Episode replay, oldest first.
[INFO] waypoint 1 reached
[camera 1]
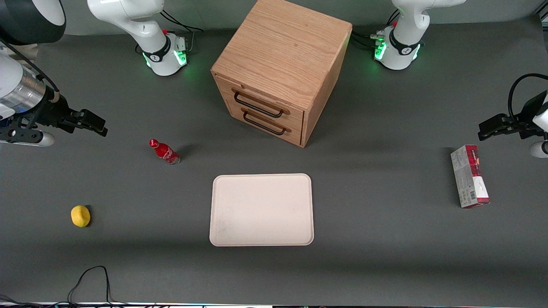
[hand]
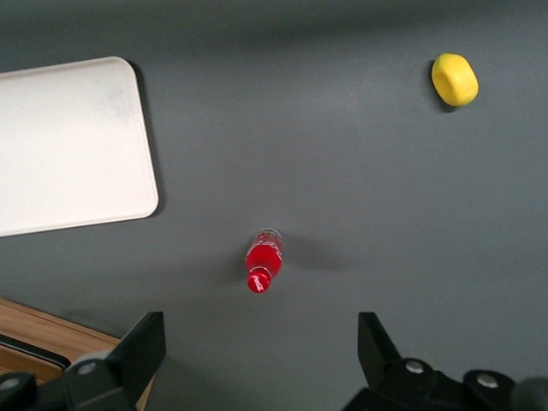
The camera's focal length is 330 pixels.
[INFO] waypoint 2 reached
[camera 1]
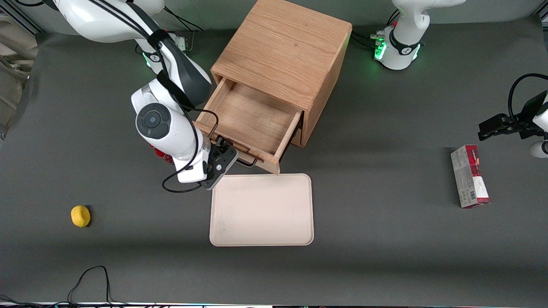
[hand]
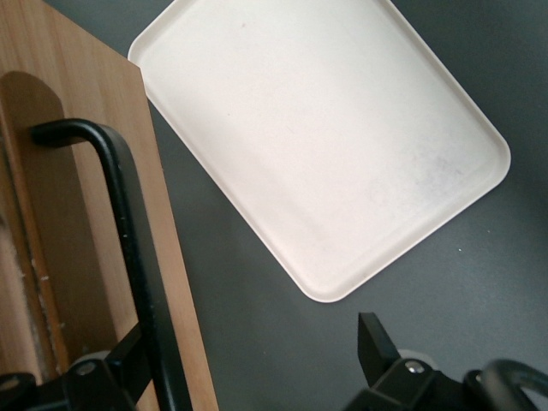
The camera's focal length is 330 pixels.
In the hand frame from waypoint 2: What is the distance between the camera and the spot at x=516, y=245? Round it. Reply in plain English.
That's 36 centimetres.
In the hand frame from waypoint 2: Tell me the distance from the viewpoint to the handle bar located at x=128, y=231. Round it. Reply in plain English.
Somewhere near 12 centimetres.
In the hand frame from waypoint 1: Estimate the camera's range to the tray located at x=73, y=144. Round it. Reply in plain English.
Depth: 56 centimetres.
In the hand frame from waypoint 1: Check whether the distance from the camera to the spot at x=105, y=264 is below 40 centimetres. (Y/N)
N
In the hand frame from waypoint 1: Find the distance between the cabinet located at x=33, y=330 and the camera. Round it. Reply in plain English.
It's 56 centimetres away.
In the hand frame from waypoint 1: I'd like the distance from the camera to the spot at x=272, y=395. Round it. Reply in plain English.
It's roughly 63 centimetres from the lens.
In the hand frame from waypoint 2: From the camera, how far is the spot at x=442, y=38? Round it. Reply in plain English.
It's roughly 35 centimetres from the lens.
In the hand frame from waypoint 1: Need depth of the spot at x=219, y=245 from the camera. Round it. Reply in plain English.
It's roughly 59 centimetres from the lens.
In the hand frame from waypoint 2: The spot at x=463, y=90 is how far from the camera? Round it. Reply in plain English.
The spot at x=463, y=90 sits about 35 centimetres away.
